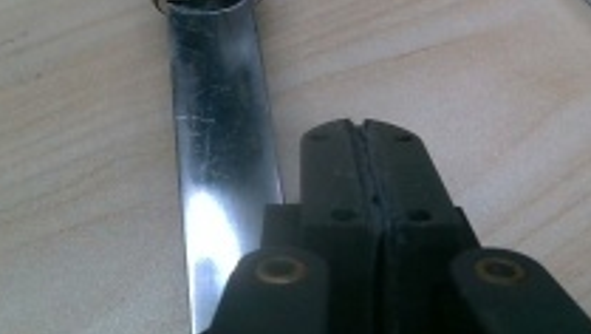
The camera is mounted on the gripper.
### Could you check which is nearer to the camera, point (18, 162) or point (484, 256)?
Point (484, 256)

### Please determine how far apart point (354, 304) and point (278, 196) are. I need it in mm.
About 21 mm

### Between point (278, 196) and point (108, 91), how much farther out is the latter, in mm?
About 33 mm

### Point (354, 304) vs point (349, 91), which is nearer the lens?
Point (354, 304)

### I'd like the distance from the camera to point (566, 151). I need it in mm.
About 121 mm

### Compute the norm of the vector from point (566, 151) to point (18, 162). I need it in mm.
About 107 mm

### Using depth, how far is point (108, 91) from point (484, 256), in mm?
About 83 mm

